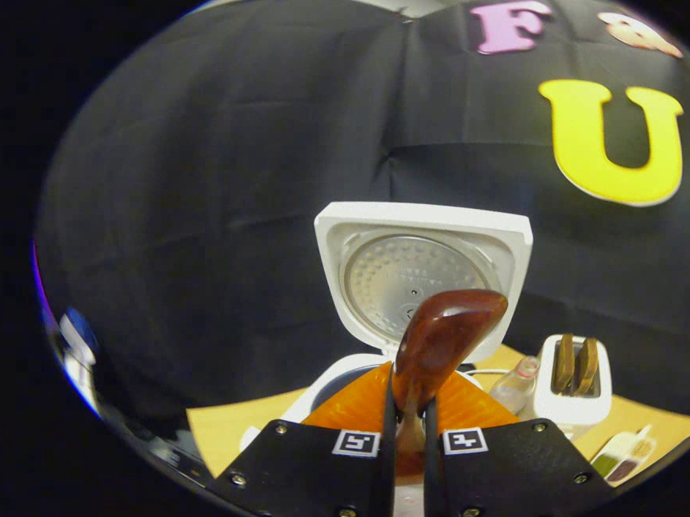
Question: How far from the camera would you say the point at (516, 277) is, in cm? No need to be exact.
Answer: 18

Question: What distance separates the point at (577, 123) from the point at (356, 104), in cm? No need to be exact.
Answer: 66

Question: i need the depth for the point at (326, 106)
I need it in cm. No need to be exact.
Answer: 67

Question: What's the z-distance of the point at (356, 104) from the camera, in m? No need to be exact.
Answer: 0.70

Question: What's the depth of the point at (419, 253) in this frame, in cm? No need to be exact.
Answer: 22

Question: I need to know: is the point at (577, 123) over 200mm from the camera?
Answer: Yes

